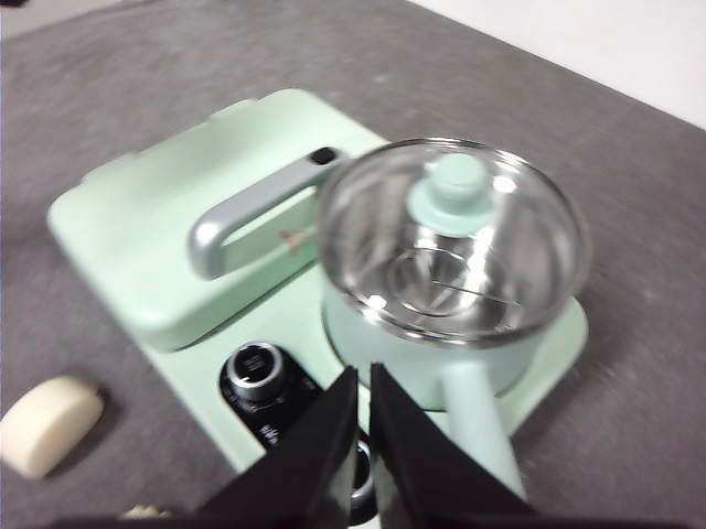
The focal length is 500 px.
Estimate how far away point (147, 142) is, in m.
0.567
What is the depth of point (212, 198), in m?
0.383
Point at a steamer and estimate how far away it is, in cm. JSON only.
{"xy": [452, 248], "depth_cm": 30.5}
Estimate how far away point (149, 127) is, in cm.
58.5
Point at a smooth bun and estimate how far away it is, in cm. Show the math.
Position in the image: (50, 423)
Opposite edges: (19, 397), (74, 448)
Apparent span = sqrt((74 - 19)**2 + (448 - 397)**2) = 75 px
Real span ~ 5.0 cm
Depth = focal length * real span / apparent span = 500 * 5.0 / 75 = 33.3 cm
